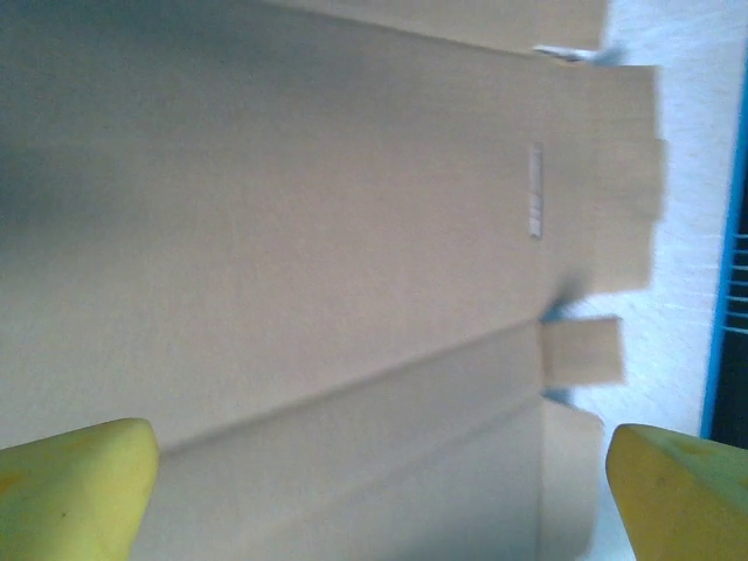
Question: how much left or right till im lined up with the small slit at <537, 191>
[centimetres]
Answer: 9.4 centimetres to the right

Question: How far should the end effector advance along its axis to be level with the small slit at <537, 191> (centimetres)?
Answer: ~20.5 centimetres

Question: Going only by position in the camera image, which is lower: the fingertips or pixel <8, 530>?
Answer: pixel <8, 530>

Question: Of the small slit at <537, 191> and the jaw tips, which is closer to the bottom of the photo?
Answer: the jaw tips

